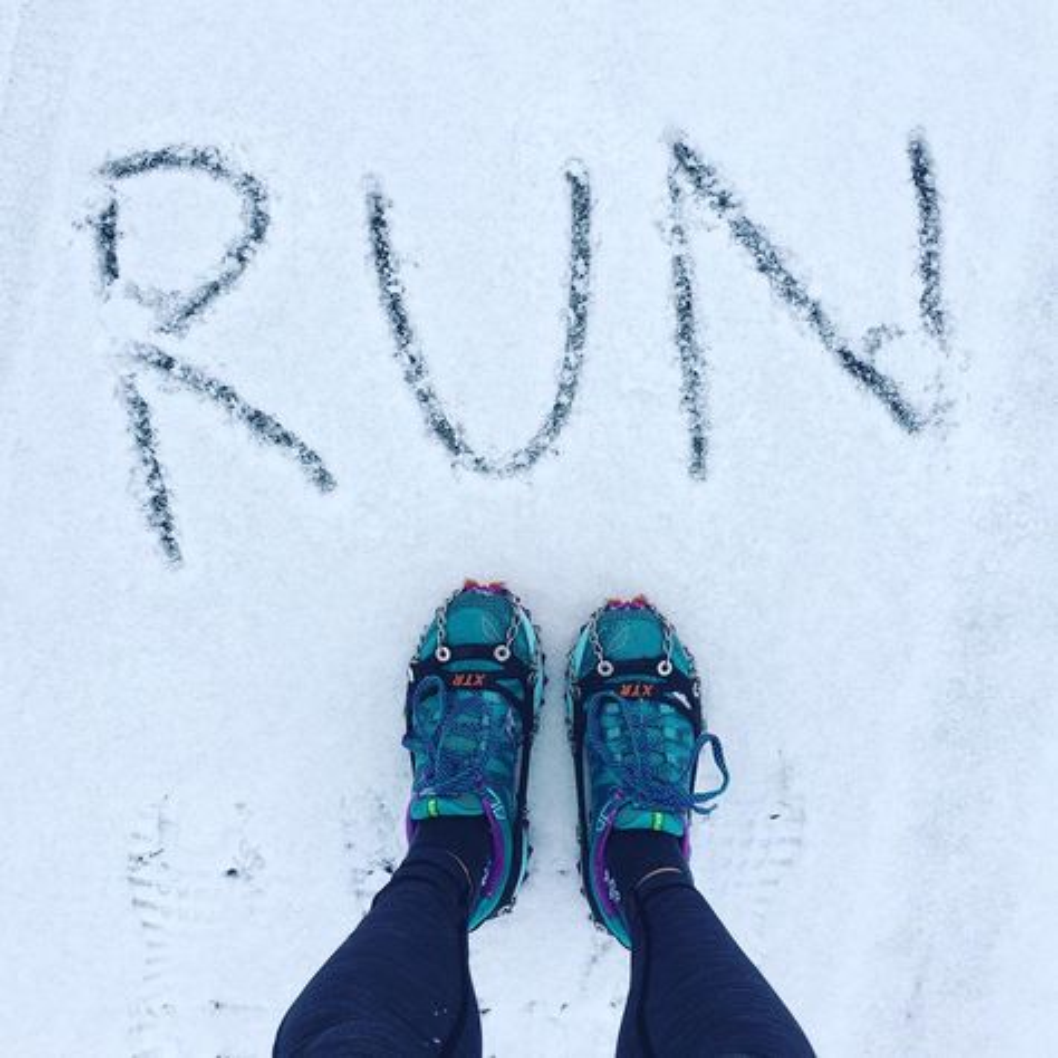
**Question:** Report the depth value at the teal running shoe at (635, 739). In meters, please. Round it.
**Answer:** 1.15 m, roughly.

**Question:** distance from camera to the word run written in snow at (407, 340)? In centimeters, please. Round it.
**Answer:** It's 116 cm away.

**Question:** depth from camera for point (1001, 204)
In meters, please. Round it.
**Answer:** Its depth is about 1.15 m.

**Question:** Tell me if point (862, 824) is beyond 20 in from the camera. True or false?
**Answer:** true

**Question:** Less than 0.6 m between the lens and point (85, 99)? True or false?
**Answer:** false

